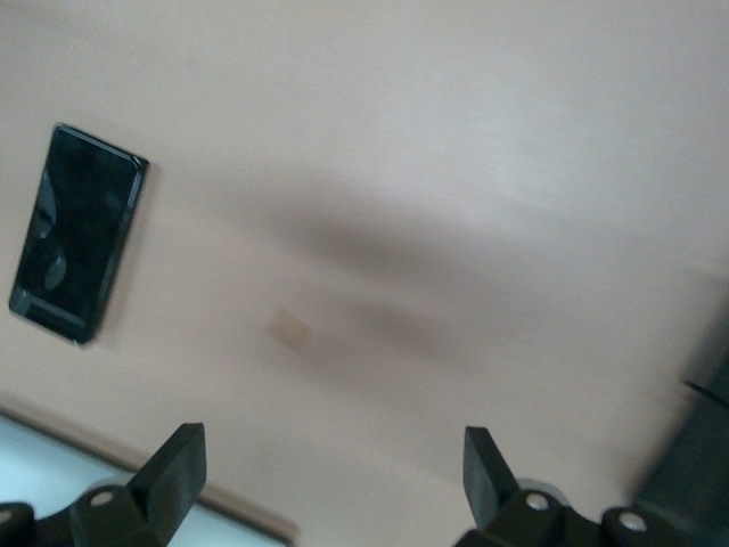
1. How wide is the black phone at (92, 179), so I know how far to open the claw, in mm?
75 mm
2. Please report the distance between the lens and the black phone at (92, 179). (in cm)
33 cm
